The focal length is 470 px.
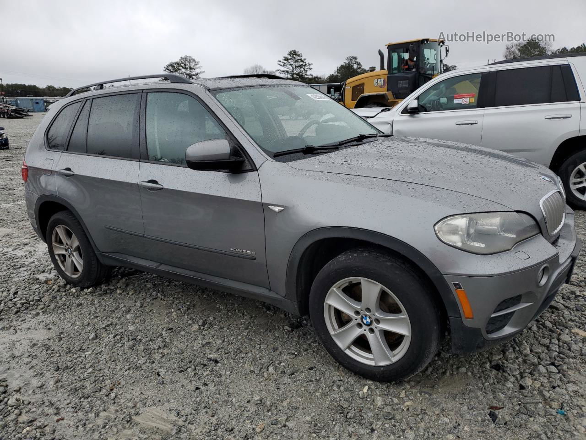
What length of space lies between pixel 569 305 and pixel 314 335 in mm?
1876

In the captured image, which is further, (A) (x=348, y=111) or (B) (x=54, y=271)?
(B) (x=54, y=271)

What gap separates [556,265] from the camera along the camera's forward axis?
2.43 meters

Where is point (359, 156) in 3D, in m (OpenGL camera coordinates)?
(0.42, 0.40, -2.99)

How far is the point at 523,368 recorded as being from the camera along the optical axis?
108 inches

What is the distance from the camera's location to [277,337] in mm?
3291

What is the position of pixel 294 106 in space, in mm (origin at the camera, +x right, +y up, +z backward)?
(12, 865, -3588)

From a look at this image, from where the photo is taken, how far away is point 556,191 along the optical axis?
2.83 meters

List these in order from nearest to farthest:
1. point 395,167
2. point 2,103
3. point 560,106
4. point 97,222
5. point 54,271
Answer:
point 395,167 → point 97,222 → point 54,271 → point 560,106 → point 2,103

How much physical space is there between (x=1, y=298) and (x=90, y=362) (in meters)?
1.65

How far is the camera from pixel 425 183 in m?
2.49

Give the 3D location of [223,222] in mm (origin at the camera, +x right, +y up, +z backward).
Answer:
(-440, -19, -2975)

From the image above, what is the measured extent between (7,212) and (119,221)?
473cm

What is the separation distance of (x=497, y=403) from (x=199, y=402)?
1.61 m

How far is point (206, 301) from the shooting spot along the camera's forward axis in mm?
3906

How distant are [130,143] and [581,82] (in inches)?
212

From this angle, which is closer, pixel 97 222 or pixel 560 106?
pixel 97 222

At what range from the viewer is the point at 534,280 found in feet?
7.53

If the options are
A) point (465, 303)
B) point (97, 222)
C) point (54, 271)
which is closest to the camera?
point (465, 303)

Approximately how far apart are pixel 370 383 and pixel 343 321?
378 millimetres

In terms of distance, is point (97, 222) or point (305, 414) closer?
point (305, 414)

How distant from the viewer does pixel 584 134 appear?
5711 millimetres

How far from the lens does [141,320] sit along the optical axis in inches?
144
